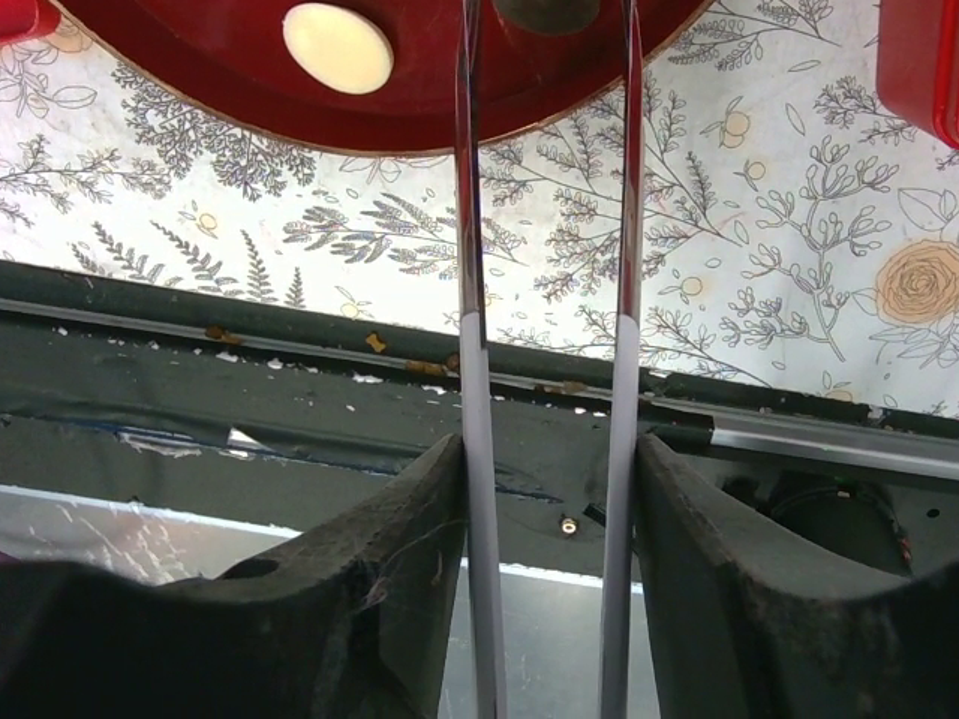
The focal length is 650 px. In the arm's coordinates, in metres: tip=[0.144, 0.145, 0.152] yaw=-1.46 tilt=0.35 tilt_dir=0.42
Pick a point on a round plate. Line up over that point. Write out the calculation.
Round plate: pixel (204, 45)
Where the gripper would land: (590, 228)
Error right in the picture ≈ -0.150 m
Error up in the picture ≈ 0.071 m
Picture right, in the arm's axes = (cos(yaw), sin(yaw)) = (cos(-1.46), sin(-1.46)) = (0.111, -0.994)
Picture up, in the arm's axes = (-sin(yaw), cos(yaw)) = (0.994, 0.111)
Move = error right × picture right + error up × picture up = -0.150 × (0.111, -0.994) + 0.071 × (0.994, 0.111) = (0.054, 0.157) m
Target = tip + move = (0.144, 0.145) + (0.054, 0.157) = (0.198, 0.302) m
Distance to move = √(0.054² + 0.157²) = 0.166 m
Already lined up (within 0.02 m)? 0.166 ≥ 0.02, so no
